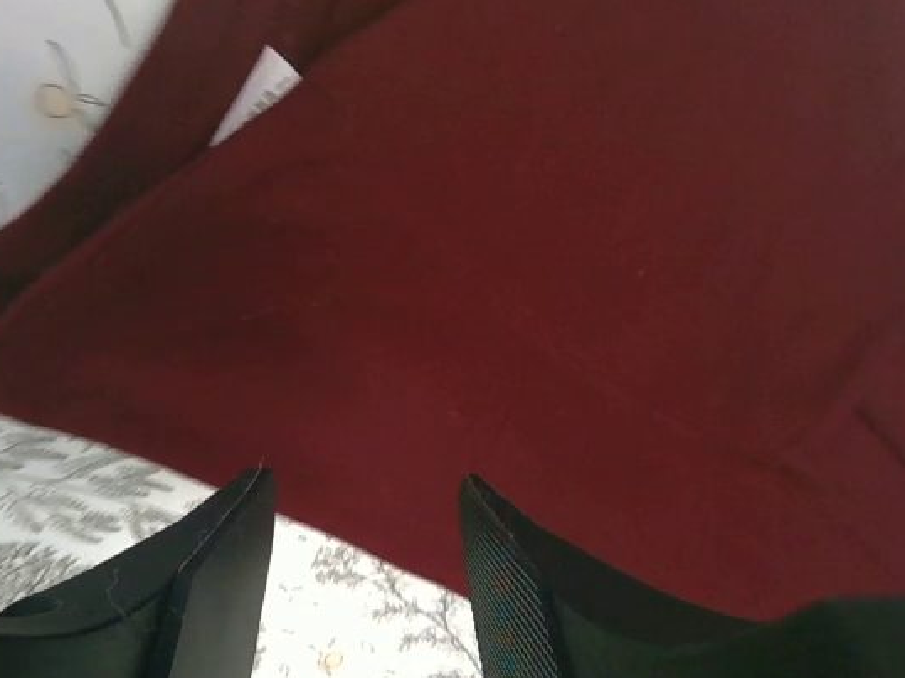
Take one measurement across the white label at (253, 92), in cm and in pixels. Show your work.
Actual size ~ 2.7 cm
Edges: (215, 131), (285, 61)
Size in the image = sqrt((285 - 215)**2 + (131 - 61)**2) = 99 px
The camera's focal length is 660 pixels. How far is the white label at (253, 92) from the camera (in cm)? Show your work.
Distance = focal length * actual size / size in the image = 660 * 2.7 / 99 = 18.0 cm
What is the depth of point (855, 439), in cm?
27.6
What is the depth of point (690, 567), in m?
0.278
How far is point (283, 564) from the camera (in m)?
0.235
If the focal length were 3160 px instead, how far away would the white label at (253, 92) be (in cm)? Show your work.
Distance = focal length * actual size / size in the image = 3160 * 2.7 / 99 = 86.2 cm
